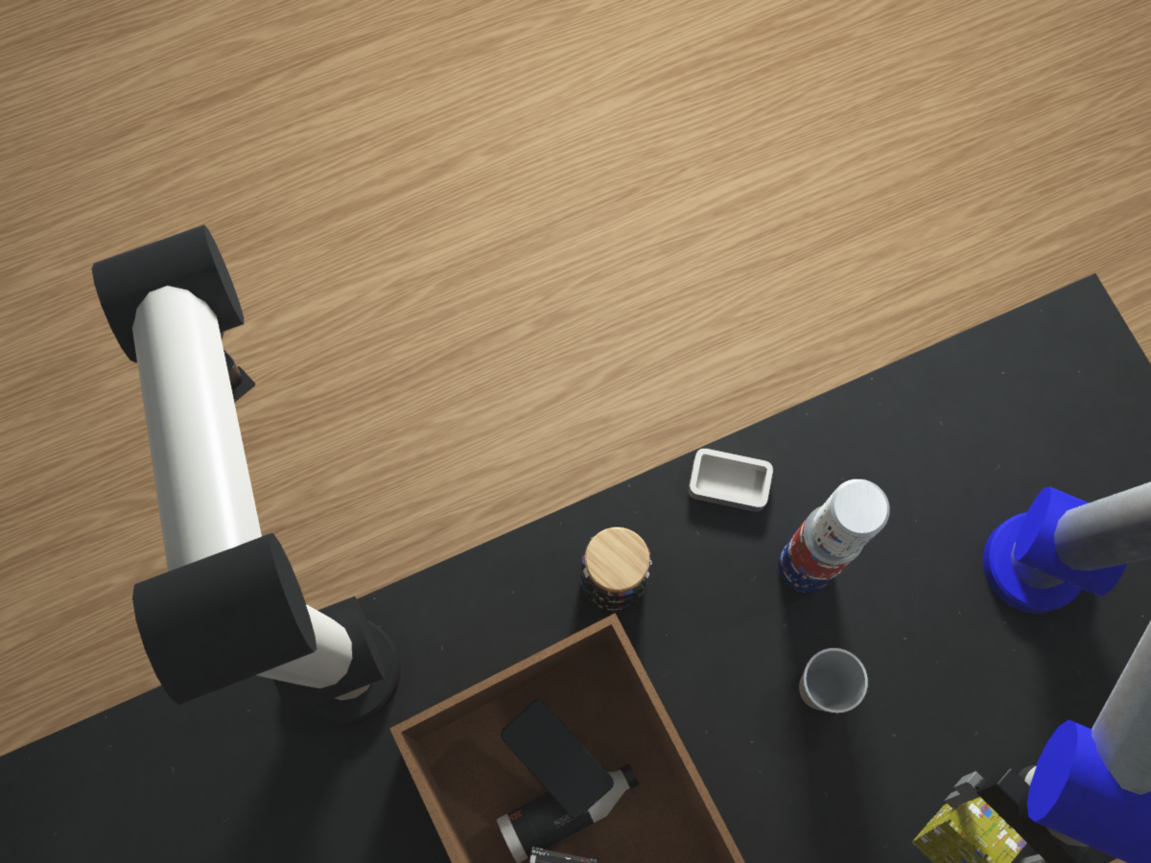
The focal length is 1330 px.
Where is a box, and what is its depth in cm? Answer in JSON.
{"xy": [969, 835], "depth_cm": 148.2}
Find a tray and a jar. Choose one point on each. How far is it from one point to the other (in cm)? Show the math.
Tray: at (730, 479), depth ≈ 183.1 cm
Jar: at (615, 569), depth ≈ 164.8 cm
Difference across the image ≈ 19.4 cm
Depth difference = 183.1 − 164.8 = 18.3 cm
Straight-line distance = √(difference across the image² + depth difference²) = √(19.4² + 18.3²) = 26.7 cm
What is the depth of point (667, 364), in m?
2.88
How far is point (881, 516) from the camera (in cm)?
147.1
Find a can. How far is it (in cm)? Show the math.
Pixel: (851, 518)
Edge pixels: (830, 498), (870, 538)
Apparent size = √((870 − 830)² + (538 − 498)²) = 57 px
True size ≈ 6.2 cm
Depth = focal length × true size / apparent size = 1330 × 6.2 / 57 = 144.7 cm
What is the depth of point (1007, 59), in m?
3.10
